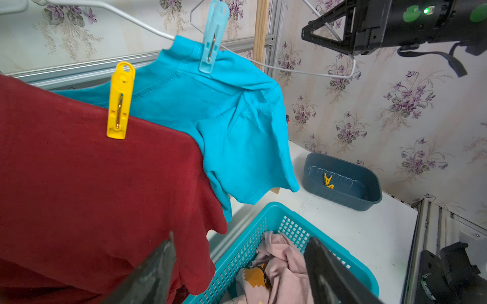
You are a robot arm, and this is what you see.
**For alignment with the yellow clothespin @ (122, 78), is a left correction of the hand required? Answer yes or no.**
yes

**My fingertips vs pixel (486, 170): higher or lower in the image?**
The fingertips are lower in the image.

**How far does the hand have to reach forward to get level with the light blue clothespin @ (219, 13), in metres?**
Roughly 0.115 m ahead of the tips.

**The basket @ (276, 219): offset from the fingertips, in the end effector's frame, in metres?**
You'd move 0.097 m right, 0.276 m down and 0.270 m forward.

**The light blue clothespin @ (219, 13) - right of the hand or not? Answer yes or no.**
no

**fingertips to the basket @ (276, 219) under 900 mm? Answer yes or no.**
yes

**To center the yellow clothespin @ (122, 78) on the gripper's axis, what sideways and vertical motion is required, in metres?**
It's 0.084 m left and 0.076 m up.

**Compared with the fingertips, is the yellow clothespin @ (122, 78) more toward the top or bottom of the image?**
The yellow clothespin @ (122, 78) is closer to the top edge than the fingertips.

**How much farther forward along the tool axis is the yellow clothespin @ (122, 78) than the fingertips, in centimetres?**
Around 6.8 cm forward.

